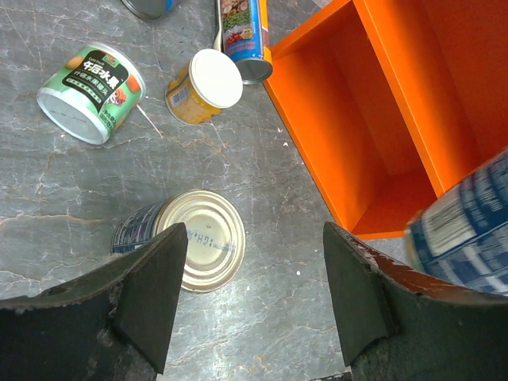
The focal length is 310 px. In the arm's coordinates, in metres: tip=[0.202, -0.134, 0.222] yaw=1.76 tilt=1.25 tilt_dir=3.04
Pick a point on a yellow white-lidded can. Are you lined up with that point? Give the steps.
Yellow white-lidded can: at (207, 86)
Going straight down, the gripper lands at: (116, 253)
Error right in the image ≈ 0.053 m
Error up in the image ≈ 0.173 m
Image right, in the arm's axes = (cos(yaw), sin(yaw)) = (cos(1.76), sin(1.76)) = (-0.188, 0.982)
Image up, in the arm's axes = (-sin(yaw), cos(yaw)) = (-0.982, -0.188)
Move = error right · image right + error up · image up = 0.053 · (-0.188, 0.982) + 0.173 · (-0.982, -0.188) = (-0.180, 0.020) m
Target = tip + move = (0.202, -0.134) + (-0.180, 0.020) = (0.022, -0.114) m
Distance to move = √((-0.180)² + 0.020²) = 0.181 m
Lined up (within 0.02 m)? 0.181 ≥ 0.02, so no
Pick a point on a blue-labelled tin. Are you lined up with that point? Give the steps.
Blue-labelled tin: at (246, 39)
Going straight down, the gripper lands at: (116, 253)
Error right in the image ≈ 0.115 m
Error up in the image ≈ 0.277 m
Image right, in the arm's axes = (cos(yaw), sin(yaw)) = (cos(1.76), sin(1.76)) = (-0.188, 0.982)
Image up, in the arm's axes = (-sin(yaw), cos(yaw)) = (-0.982, -0.188)
Move = error right · image right + error up · image up = 0.115 · (-0.188, 0.982) + 0.277 · (-0.982, -0.188) = (-0.294, 0.061) m
Target = tip + move = (0.202, -0.134) + (-0.294, 0.061) = (-0.092, -0.073) m
Distance to move = √((-0.294)² + 0.061²) = 0.300 m
Lined up (within 0.02 m)? 0.300 ≥ 0.02, so no
